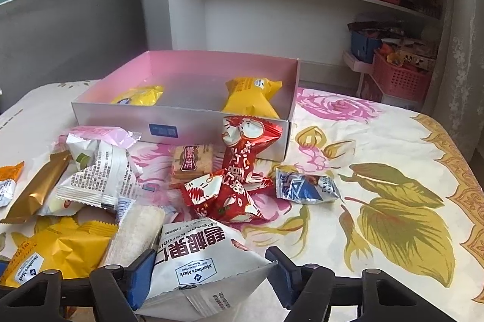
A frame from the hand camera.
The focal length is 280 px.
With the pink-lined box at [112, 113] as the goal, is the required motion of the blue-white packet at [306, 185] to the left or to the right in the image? Left
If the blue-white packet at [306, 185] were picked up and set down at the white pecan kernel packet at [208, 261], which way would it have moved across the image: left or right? Left
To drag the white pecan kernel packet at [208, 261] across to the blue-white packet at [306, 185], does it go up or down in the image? Up
